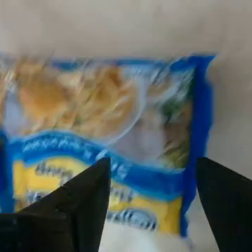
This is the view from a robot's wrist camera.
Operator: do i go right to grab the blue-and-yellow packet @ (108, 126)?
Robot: No
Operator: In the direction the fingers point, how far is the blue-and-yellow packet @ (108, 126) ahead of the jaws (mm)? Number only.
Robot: 13
